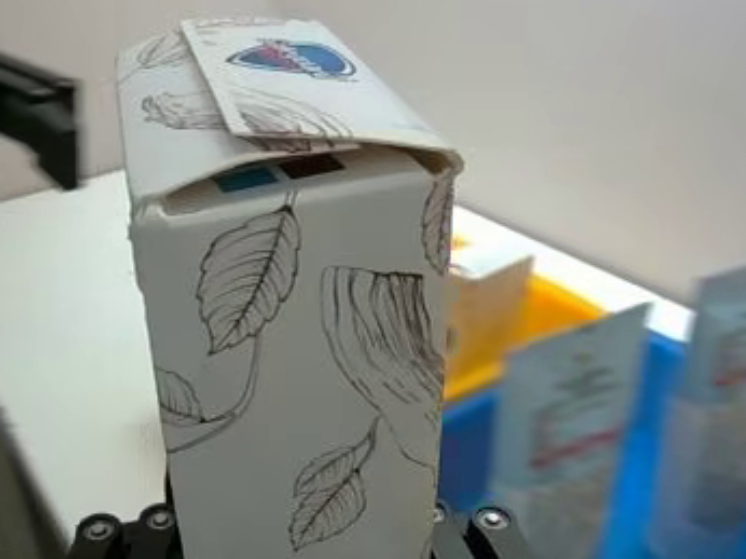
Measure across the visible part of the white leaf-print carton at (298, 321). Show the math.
Physical span ~ 3.7 cm
Edge pixels: (150, 325), (445, 318)
Span in the image = sqrt((445 - 150)**2 + (325 - 318)**2) = 295 px
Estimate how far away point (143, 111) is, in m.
0.12
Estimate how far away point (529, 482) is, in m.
0.33
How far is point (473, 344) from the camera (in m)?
0.53
